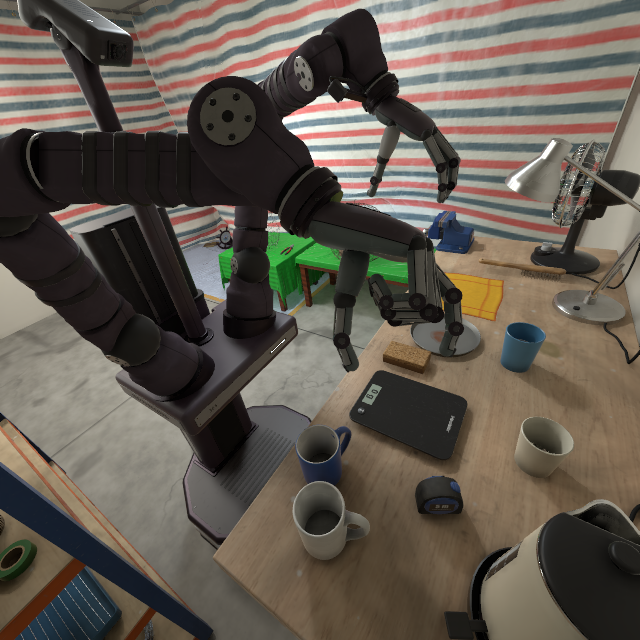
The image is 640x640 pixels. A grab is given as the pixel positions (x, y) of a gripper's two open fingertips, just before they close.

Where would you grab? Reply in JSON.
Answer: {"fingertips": [[300, 548], [351, 525]]}

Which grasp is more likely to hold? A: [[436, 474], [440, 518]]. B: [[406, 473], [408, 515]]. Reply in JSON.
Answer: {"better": "A", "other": "misses"}

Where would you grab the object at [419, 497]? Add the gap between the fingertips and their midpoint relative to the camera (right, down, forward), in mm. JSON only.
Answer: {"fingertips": [[430, 474], [445, 518]], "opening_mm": 71, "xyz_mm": [196, 292, 521]}

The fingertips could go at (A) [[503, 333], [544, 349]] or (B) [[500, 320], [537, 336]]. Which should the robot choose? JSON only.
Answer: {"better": "A", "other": "slips"}

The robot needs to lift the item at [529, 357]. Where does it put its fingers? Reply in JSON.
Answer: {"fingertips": [[500, 336], [544, 348]]}

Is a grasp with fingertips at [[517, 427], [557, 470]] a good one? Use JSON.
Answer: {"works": true}

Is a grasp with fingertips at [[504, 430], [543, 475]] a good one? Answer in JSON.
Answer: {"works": false, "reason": "slips"}

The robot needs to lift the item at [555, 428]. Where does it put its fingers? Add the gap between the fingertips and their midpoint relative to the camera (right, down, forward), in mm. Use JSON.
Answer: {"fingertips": [[514, 430], [572, 462]], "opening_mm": 90, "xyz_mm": [391, 222, 551]}

